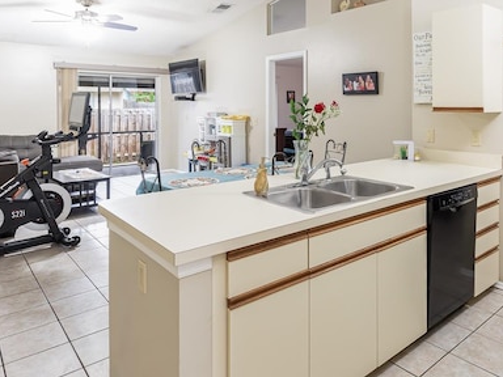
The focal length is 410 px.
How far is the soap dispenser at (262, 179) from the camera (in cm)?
211.7
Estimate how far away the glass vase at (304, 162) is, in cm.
241.6
